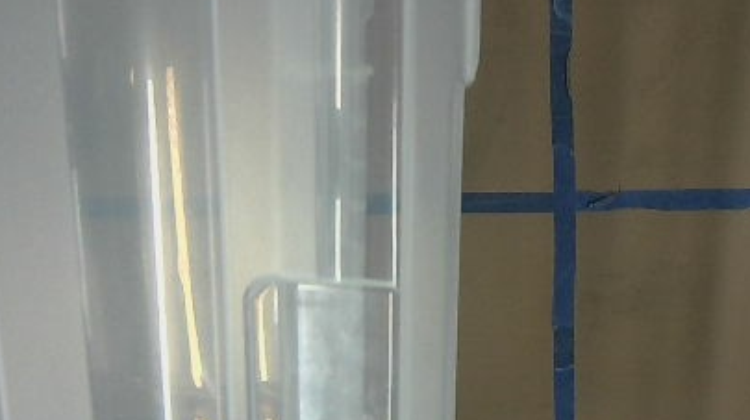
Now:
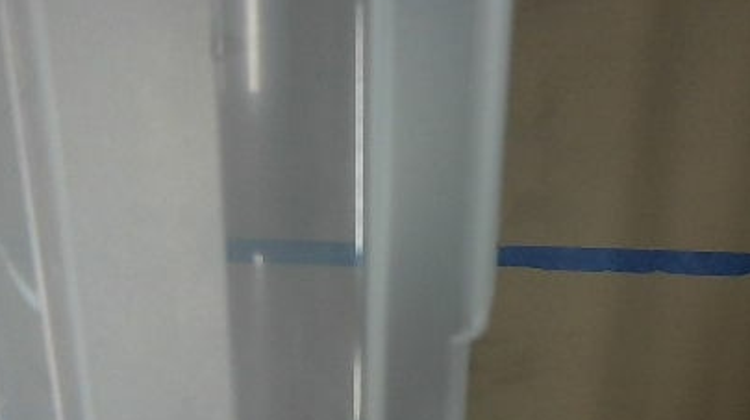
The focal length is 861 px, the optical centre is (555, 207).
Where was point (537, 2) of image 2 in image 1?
out of view
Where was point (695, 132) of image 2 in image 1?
out of view
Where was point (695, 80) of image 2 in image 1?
out of view
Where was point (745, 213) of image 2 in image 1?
out of view
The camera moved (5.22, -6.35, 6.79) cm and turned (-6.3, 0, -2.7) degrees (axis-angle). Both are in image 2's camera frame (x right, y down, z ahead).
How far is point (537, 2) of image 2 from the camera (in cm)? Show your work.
Same point in image 1: out of view, so can't triangulate
Estimated depth: about 29.3 cm
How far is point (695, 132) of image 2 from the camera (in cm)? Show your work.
Same point in image 1: out of view, so can't triangulate
Estimated depth: about 31.0 cm
